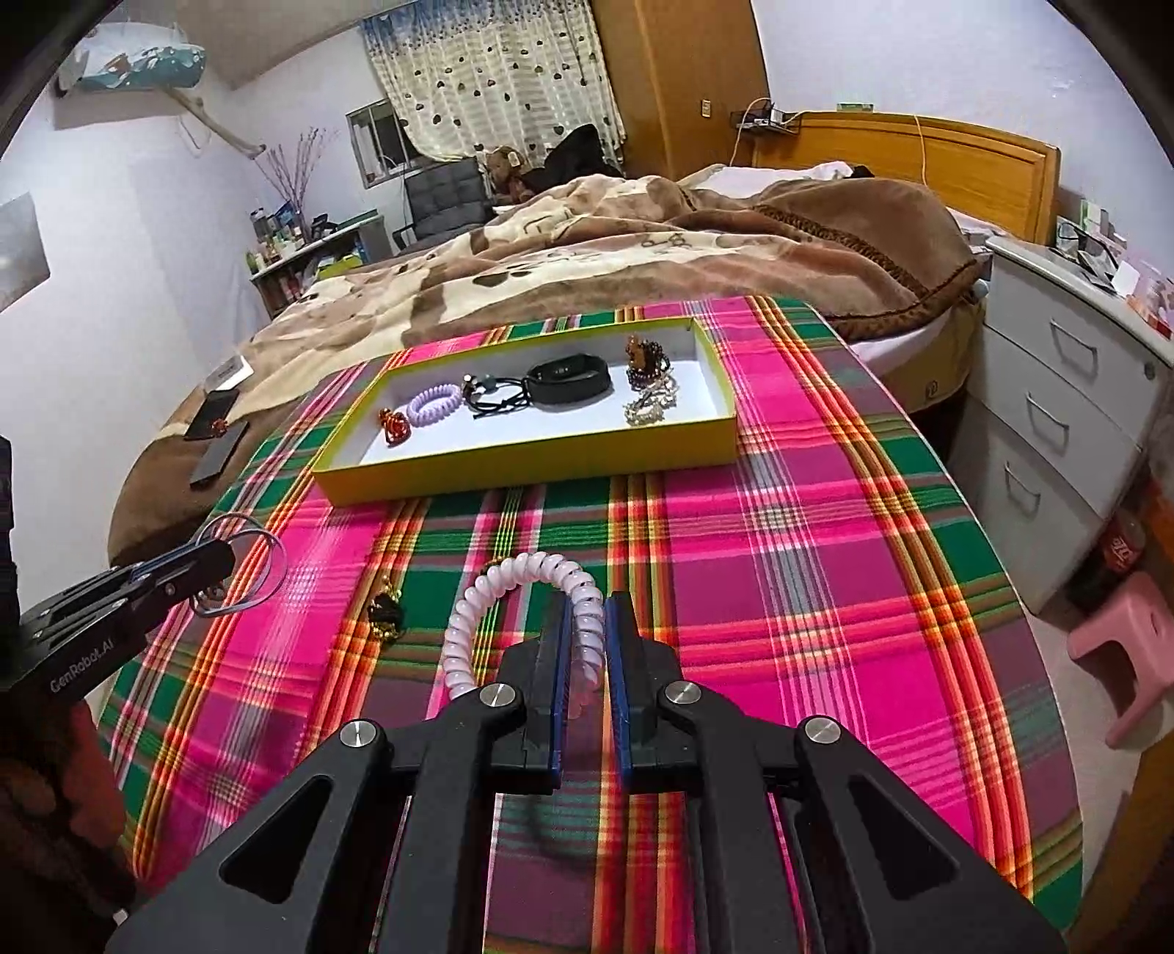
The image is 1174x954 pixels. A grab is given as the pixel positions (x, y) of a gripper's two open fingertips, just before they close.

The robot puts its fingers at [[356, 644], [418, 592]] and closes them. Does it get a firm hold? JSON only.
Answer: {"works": true}

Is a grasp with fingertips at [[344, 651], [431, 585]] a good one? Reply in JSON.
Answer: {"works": true}

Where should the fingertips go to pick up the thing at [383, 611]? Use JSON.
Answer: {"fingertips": [[358, 645], [414, 592]]}

